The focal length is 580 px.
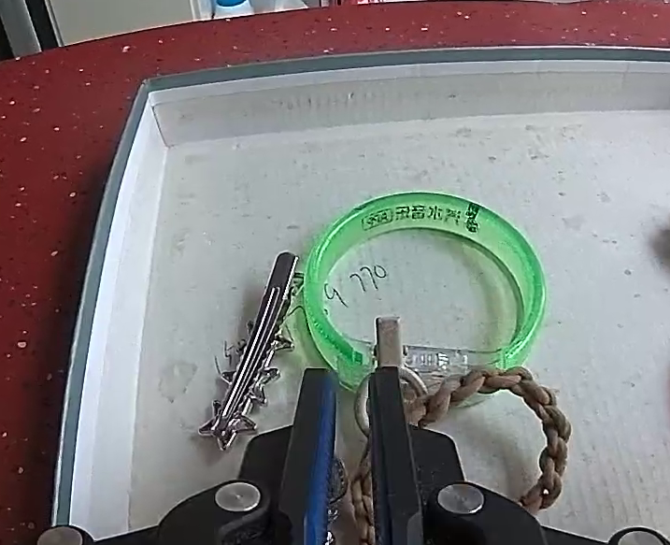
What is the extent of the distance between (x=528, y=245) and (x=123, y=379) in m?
0.13

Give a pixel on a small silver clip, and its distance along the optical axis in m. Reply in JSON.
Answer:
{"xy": [392, 337], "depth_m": 0.144}

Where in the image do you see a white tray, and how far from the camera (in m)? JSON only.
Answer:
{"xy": [105, 252], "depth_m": 0.168}

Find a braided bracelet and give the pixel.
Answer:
(544,419)

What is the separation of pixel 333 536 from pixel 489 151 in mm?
161

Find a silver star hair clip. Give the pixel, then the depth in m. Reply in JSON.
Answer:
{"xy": [257, 357], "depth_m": 0.168}

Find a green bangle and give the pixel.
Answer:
(424, 214)

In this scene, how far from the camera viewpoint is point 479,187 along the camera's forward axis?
0.21 m

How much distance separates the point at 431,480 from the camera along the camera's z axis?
0.09m

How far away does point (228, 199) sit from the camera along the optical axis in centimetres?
21.9

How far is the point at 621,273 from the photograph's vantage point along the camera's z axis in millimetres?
187

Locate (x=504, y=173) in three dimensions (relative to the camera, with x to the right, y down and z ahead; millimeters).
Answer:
(67, -39, 220)

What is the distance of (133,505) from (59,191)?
149mm

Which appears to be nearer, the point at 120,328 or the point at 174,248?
the point at 120,328

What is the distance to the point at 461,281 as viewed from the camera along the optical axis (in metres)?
0.19

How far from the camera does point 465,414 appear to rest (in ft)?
0.52

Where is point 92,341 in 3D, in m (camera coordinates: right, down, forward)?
(-0.068, 0.020, 0.151)

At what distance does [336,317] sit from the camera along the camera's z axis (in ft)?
0.60

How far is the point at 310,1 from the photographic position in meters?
1.12

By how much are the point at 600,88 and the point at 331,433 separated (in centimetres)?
21.4

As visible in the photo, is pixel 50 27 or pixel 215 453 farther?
pixel 50 27

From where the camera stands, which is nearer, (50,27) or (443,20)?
(443,20)
